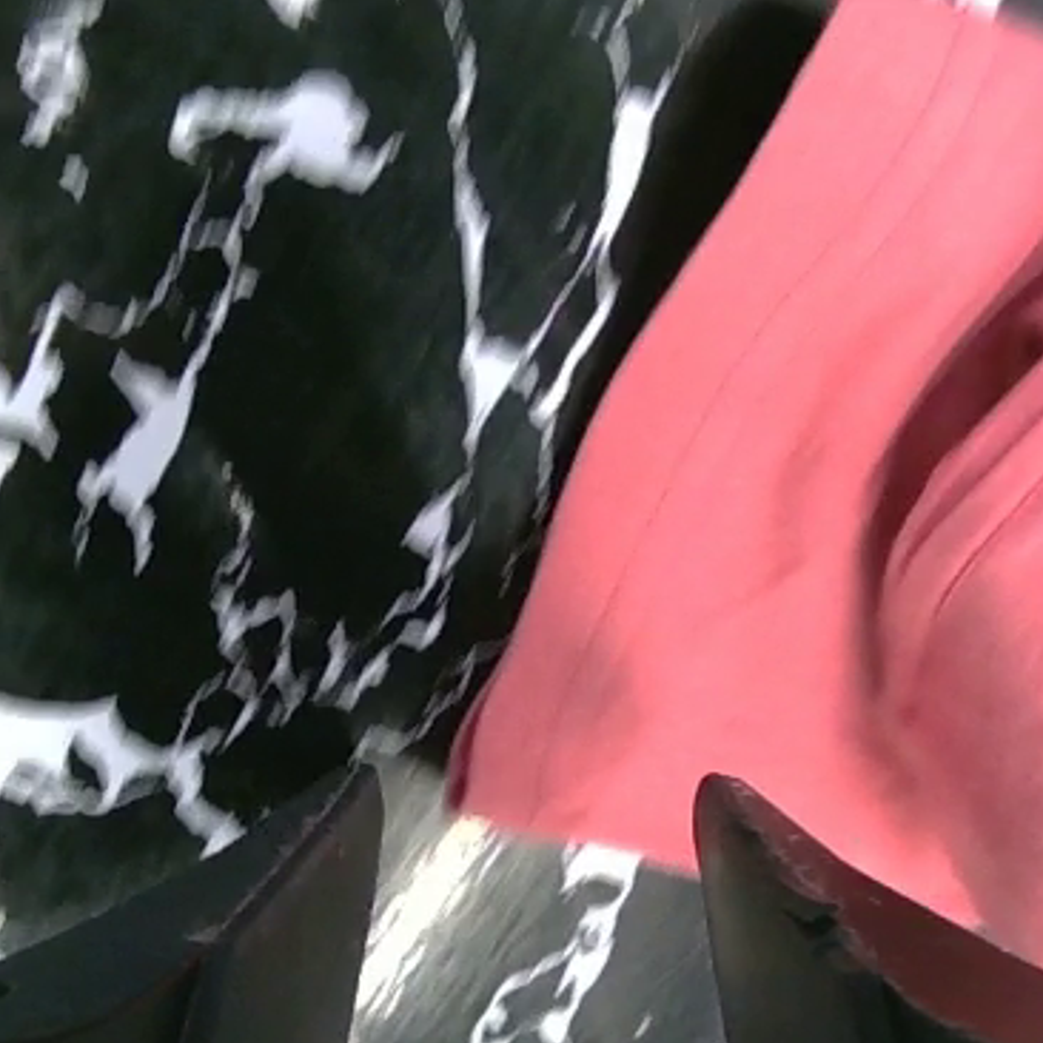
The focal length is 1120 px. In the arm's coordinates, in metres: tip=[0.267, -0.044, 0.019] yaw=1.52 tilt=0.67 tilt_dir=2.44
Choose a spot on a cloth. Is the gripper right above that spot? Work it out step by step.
Cloth: at (1007, 520)
Where the gripper would land: (500, 778)
Offset right in the picture ≈ 0.058 m
Offset up in the picture ≈ 0.039 m
Picture right, in the arm's axes = (cos(yaw), sin(yaw)) = (cos(1.52), sin(1.52)) = (0.051, 0.999)
Picture up, in the arm's axes = (-sin(yaw), cos(yaw)) = (-0.999, 0.051)
Move = offset right × picture right + offset up × picture up = 0.058 × (0.051, 0.999) + 0.039 × (-0.999, 0.051) = (-0.036, 0.060) m
Target = tip + move = (0.267, -0.044) + (-0.036, 0.060) = (0.231, 0.016) m
Length of the move = √((-0.036)² + 0.060²) = 0.070 m
Lined up (within 0.02 m)? 0.070 ≥ 0.02, so no
